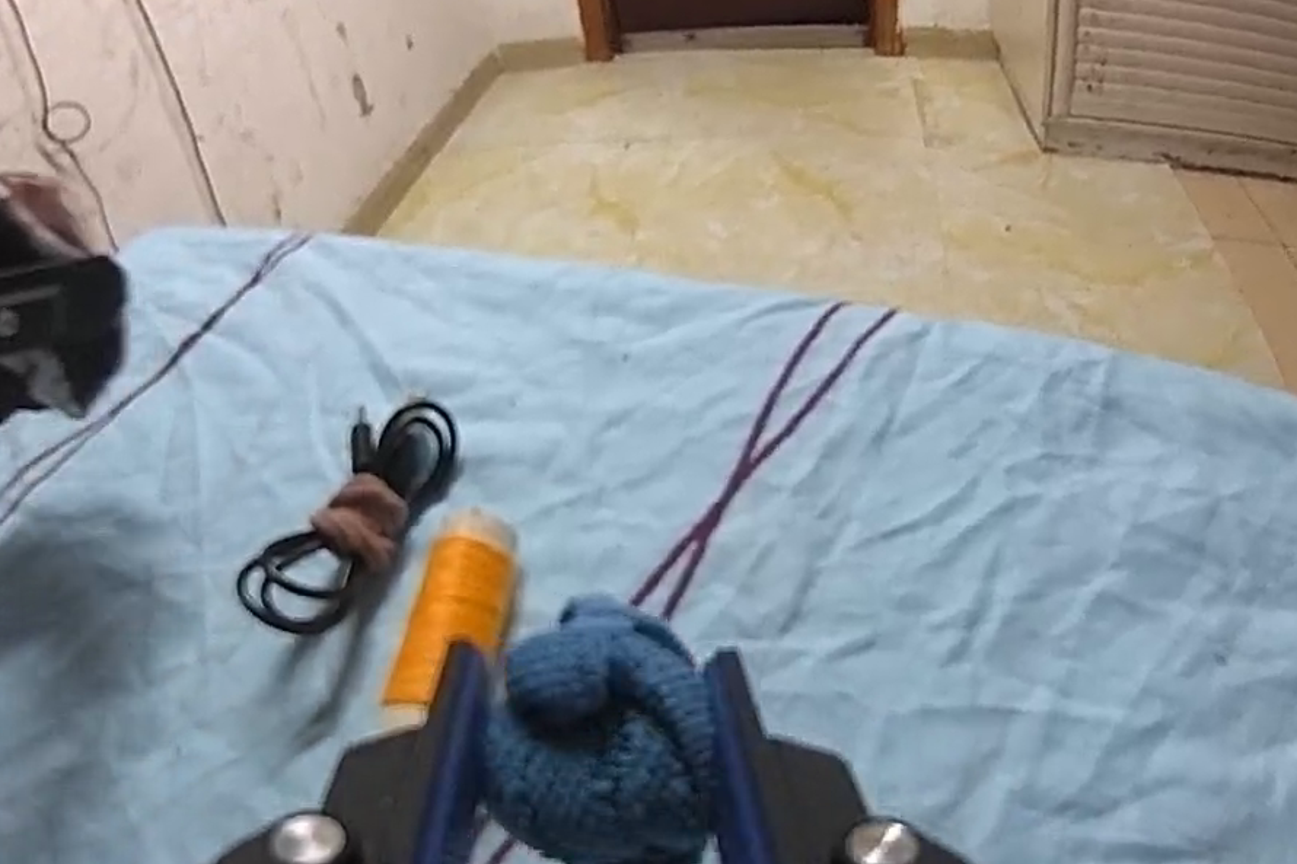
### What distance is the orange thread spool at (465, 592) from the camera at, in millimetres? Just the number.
182

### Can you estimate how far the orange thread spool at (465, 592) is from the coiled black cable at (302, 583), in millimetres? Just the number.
41

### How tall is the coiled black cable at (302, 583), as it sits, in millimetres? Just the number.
18

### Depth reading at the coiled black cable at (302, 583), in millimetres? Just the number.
194

